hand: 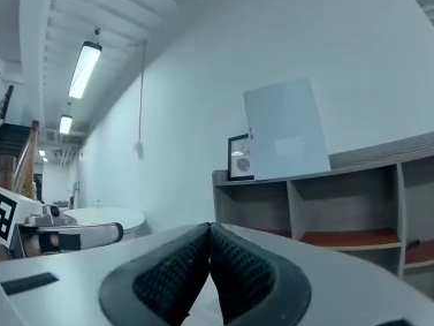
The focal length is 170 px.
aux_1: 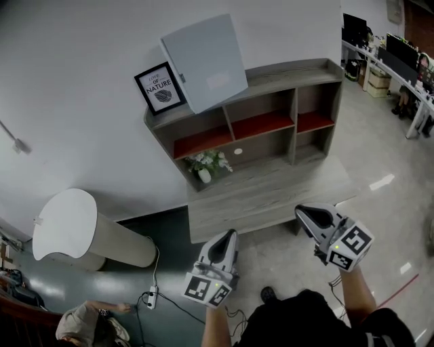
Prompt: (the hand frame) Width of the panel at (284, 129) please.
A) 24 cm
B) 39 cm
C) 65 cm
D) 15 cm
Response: A

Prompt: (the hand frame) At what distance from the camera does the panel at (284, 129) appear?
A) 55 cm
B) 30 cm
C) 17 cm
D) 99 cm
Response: A

